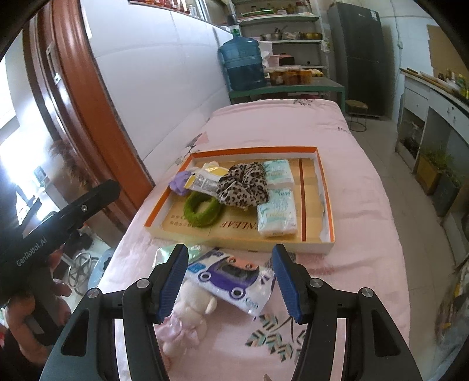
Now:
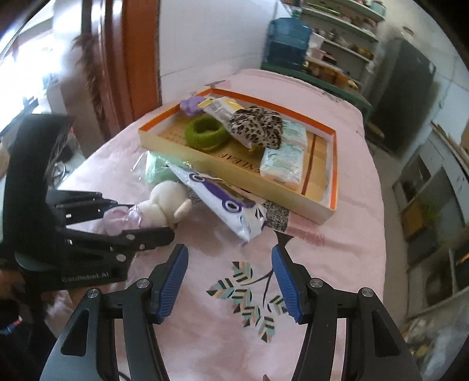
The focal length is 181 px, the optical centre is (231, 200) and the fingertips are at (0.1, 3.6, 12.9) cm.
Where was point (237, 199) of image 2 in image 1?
[241, 279]
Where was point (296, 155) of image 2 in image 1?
[286, 200]
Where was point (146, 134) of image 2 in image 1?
[152, 227]
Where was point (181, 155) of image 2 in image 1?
[188, 240]
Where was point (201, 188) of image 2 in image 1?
[211, 286]
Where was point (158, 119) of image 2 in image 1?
[156, 209]
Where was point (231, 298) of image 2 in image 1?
[265, 343]
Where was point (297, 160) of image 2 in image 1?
[288, 204]
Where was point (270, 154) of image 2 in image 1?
[262, 210]
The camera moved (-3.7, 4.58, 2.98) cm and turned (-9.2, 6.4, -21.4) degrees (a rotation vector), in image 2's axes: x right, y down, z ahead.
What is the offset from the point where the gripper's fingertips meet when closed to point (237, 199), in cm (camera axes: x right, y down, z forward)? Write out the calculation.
Match in image 1: (241, 279)
Lens distortion: too large to triangulate
Estimated depth ≈ 15.7 cm
Right of the camera = (x − centre x) × depth ÷ focal length = (237 − 231) × 15.7 ÷ 181 = 0.5 cm
Down from the camera = (y − centre y) × depth ÷ focal length = (199 − 200) × 15.7 ÷ 181 = -0.1 cm
Offset = (right, down, depth) − fingertips = (0.5, -0.1, 15.7) − (0.1, 3.6, 12.9) = (0.4, -3.7, 2.8) cm
Would the fingertips close on that exact spot? no
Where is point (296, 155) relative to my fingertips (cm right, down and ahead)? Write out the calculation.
Match in image 1: (286, 200)
Lens distortion: too large to triangulate
Estimated depth ≈ 23.8 cm
Right of the camera ≈ 9.2 cm
Down from the camera ≈ -6.3 cm
Offset = (right, down, depth) − fingertips = (9.2, -6.3, 23.8) − (0.1, 3.6, 12.9) = (9.1, -9.9, 10.9) cm
Would the fingertips close on that exact spot? no
